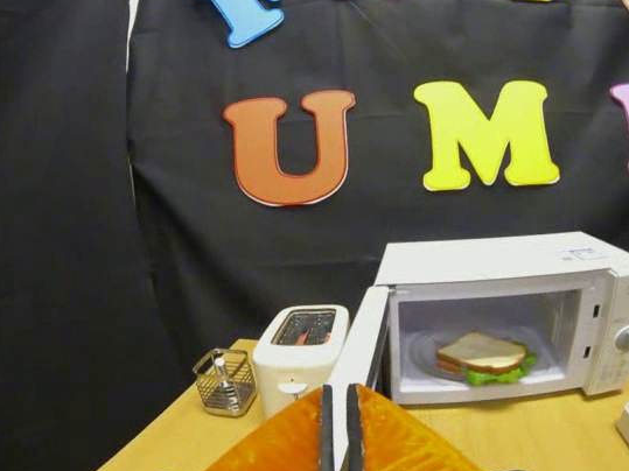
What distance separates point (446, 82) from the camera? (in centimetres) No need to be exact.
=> 75 centimetres
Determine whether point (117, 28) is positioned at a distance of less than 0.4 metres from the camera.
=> no
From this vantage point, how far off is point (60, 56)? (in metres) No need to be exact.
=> 0.60 metres
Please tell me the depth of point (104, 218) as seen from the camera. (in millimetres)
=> 758 millimetres
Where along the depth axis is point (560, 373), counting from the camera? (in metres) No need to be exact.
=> 0.45 metres
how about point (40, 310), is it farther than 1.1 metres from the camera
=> no
